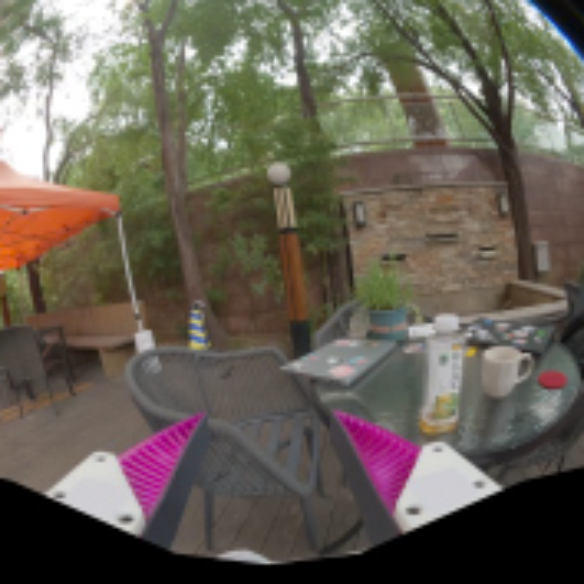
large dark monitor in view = no
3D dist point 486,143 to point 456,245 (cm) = 173
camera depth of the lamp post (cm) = 274
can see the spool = no
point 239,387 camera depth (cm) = 109
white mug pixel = 503,367
